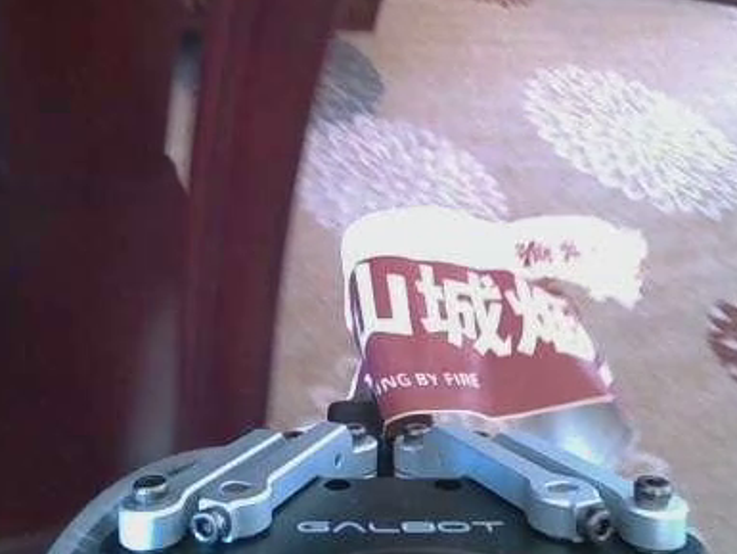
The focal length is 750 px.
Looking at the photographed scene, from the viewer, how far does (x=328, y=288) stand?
0.922 meters

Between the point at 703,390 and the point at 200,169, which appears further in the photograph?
the point at 703,390

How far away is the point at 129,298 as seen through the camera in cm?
75.4

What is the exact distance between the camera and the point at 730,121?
1.513 metres

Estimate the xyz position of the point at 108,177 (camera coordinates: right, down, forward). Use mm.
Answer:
(-301, -115, 849)

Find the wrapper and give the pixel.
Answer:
[469,324]

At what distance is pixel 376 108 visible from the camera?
123.4 cm

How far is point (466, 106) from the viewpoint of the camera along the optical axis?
1307 mm

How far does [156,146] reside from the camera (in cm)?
85.3

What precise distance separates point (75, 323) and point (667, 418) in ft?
2.234

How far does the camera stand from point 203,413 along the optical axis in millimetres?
578

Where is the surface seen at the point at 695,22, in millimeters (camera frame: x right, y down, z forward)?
(814, -635, 1861)

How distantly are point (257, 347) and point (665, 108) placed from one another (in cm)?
120.3

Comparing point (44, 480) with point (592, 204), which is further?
point (592, 204)

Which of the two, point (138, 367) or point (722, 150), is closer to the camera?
point (138, 367)

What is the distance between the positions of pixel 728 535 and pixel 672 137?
814mm

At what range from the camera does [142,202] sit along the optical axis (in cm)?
84.7

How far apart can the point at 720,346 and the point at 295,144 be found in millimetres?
800
